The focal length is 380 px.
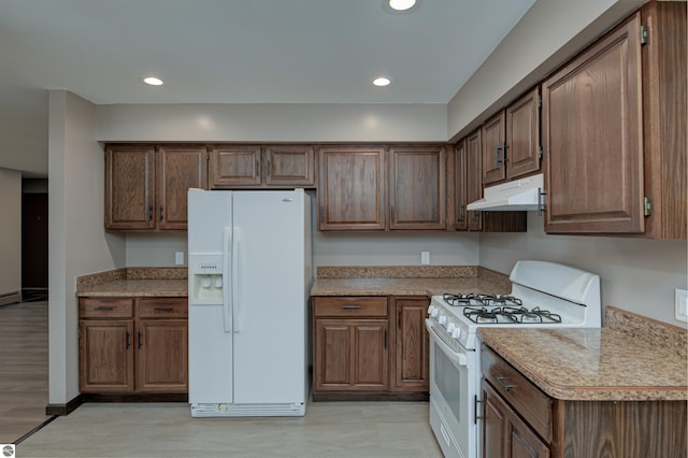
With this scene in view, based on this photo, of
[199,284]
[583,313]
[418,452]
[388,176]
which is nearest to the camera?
[583,313]

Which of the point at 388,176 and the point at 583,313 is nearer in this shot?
the point at 583,313

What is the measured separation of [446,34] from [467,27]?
0.39 feet

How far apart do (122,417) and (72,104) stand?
241cm

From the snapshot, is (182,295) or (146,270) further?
(146,270)

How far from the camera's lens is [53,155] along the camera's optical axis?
2.89 metres

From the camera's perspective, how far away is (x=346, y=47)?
228 cm

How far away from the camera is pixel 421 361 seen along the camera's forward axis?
118 inches

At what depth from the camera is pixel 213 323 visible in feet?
9.19

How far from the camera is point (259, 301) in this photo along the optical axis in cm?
279

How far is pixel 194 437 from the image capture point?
256cm

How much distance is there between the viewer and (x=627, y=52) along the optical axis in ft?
4.37

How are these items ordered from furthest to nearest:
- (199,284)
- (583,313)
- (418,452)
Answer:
1. (199,284)
2. (418,452)
3. (583,313)

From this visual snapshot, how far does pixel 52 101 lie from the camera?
292cm

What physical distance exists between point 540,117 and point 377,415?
2.26m

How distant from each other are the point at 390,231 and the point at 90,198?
2.54m

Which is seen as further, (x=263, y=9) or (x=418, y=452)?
(x=418, y=452)

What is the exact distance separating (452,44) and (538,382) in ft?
6.11

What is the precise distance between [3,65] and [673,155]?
3.60m

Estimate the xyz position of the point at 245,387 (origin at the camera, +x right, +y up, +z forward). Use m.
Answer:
(-0.71, -1.15, 2.78)

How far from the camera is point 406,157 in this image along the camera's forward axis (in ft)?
11.0

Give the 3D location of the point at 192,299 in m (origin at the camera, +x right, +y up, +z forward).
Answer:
(-1.10, -0.51, 2.80)

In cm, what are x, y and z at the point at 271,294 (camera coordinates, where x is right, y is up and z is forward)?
(-53, -47, 279)
